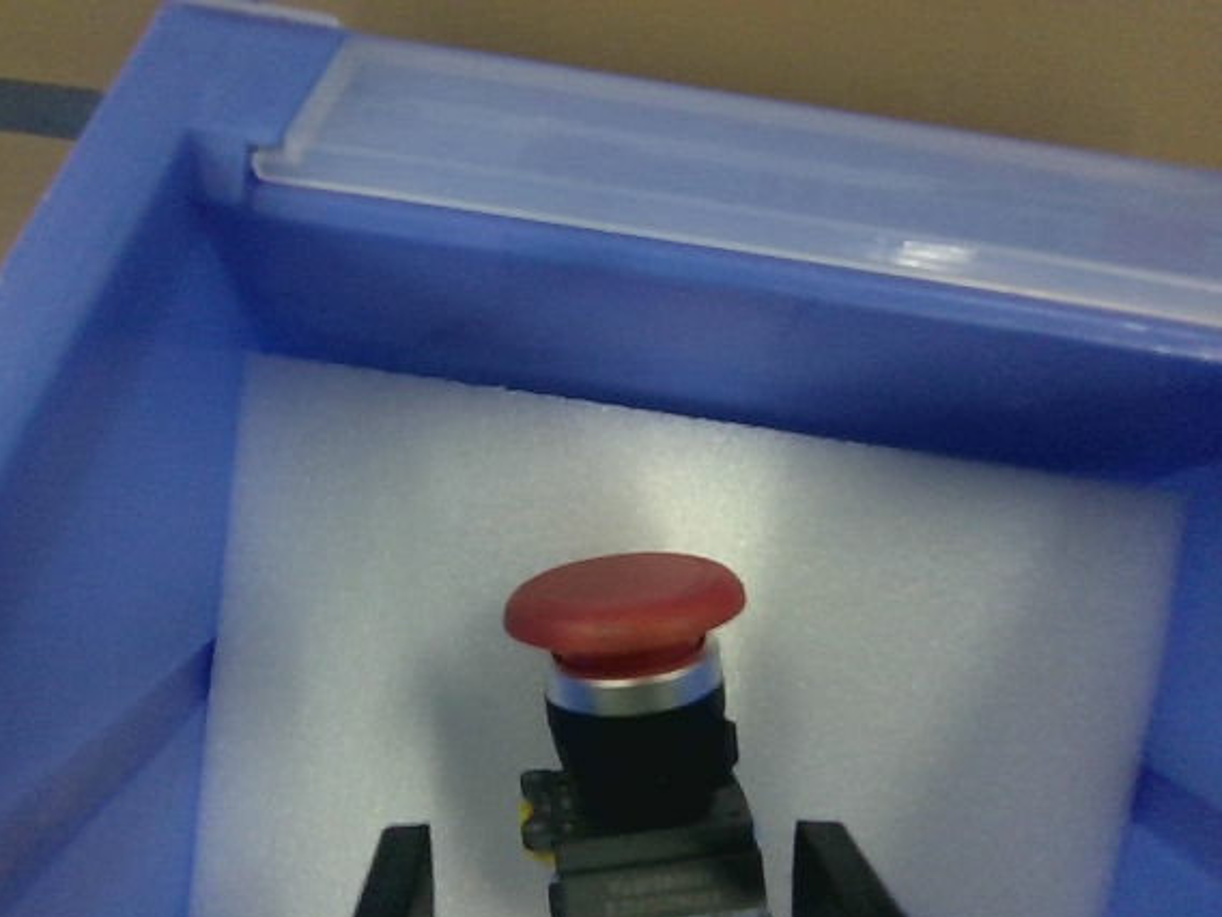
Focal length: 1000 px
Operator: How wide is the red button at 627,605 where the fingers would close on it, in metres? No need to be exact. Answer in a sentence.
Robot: The width across the red button at 627,605 works out to 0.04 metres.
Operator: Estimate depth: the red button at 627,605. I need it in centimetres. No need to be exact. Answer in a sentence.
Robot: Measured from the camera, the red button at 627,605 is 15 centimetres away.
